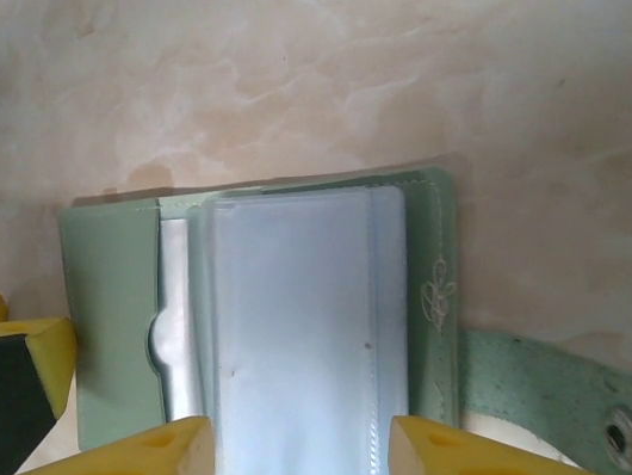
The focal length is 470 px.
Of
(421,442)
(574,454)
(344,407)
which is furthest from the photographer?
(344,407)

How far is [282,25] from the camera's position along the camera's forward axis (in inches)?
5.80

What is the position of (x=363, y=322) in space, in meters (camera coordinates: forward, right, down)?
(0.133, 0.013, 0.024)

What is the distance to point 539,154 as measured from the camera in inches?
4.47

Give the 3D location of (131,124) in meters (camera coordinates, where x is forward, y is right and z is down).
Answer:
(0.180, -0.071, -0.043)

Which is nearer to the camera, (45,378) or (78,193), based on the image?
(45,378)

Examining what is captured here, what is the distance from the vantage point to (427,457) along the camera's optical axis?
0.071 meters

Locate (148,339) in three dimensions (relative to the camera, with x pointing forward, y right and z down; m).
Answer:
(0.176, -0.064, 0.039)

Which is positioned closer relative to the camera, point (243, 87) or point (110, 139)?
point (243, 87)

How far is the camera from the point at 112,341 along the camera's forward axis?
0.186 meters

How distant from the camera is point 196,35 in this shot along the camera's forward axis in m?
0.164

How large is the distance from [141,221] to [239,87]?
64mm

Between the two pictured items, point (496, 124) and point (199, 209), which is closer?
point (496, 124)

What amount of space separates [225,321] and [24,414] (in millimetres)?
77

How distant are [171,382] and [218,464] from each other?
0.034 meters

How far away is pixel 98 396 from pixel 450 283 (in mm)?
154

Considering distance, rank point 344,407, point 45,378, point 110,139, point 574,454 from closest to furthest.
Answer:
point 574,454, point 344,407, point 45,378, point 110,139

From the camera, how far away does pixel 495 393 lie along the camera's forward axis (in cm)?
11.8

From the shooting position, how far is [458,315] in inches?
4.81

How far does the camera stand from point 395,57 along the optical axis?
5.13 inches

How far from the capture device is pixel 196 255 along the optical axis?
0.539ft
